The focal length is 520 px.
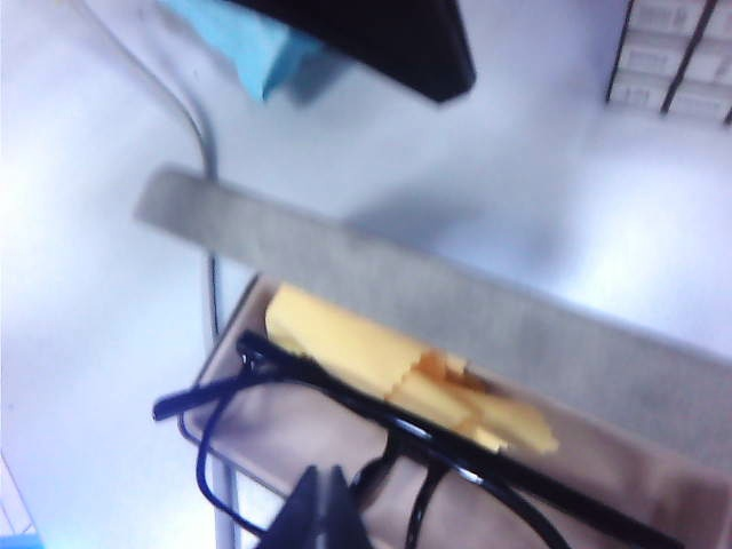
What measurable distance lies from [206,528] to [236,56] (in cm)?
18.0

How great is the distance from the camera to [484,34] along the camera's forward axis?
208 mm

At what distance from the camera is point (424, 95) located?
0.133 meters

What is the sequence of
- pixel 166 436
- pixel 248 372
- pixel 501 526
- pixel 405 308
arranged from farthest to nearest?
pixel 166 436 → pixel 248 372 → pixel 501 526 → pixel 405 308

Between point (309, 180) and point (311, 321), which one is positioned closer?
point (311, 321)

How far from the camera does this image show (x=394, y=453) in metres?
0.168

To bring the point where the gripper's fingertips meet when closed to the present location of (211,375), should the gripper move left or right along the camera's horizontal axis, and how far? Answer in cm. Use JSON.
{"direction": "left", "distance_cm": 4.6}

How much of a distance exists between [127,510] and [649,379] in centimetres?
19.2

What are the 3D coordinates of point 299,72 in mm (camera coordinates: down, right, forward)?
(-89, -32, 231)

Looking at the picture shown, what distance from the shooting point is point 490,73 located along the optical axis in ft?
0.664

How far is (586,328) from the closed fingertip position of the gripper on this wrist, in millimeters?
54

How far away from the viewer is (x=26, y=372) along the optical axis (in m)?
0.231

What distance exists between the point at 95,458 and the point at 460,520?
0.476ft

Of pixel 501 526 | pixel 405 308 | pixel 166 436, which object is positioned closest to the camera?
pixel 405 308

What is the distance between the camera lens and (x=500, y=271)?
0.178 metres

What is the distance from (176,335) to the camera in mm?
212

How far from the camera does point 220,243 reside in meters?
0.116

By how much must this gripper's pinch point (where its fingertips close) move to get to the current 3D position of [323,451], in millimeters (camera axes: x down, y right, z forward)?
(25, -8, 85)

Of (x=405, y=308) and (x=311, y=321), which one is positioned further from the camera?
(x=311, y=321)

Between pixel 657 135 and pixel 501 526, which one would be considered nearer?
pixel 501 526

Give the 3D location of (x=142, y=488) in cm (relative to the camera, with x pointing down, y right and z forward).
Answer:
(8.2, -8.7, 19.8)

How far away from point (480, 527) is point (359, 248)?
0.103 meters

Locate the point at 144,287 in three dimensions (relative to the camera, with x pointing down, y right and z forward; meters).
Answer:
(0.006, -0.097, 0.223)

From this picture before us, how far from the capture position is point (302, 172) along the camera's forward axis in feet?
0.707

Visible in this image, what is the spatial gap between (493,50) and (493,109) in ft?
0.085

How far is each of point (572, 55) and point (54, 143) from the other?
24.8 centimetres

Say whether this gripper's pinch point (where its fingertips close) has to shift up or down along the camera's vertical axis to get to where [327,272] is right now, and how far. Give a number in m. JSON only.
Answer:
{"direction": "up", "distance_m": 0.037}
